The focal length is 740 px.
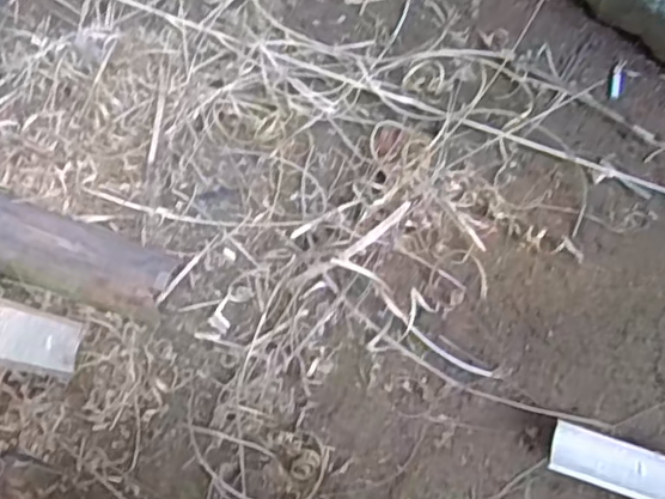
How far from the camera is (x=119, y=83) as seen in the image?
2.248 feet

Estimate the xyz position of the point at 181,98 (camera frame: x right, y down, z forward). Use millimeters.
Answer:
(-140, -140, 679)

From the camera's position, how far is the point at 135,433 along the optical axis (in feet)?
1.991

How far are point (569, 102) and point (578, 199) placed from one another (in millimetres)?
99

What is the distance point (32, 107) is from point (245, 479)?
15.52 inches

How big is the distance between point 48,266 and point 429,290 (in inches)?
12.81

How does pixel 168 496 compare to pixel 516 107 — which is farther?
pixel 516 107

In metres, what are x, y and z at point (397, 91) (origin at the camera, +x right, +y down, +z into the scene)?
(0.063, -0.153, 0.705)

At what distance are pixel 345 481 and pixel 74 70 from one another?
0.442 m

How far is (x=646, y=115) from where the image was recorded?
69.8 cm

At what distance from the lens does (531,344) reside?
25.04 inches

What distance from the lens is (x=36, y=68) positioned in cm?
69.8

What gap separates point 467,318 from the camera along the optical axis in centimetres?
64.5

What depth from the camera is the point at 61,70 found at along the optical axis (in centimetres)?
69.1

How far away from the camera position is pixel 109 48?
0.663m

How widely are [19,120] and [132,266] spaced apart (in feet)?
0.643

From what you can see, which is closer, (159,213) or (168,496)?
(168,496)

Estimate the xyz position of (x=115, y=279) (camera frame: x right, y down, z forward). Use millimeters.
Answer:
(-180, 24, 617)

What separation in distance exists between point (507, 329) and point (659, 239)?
163 mm

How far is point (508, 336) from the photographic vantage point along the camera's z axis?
63.9cm
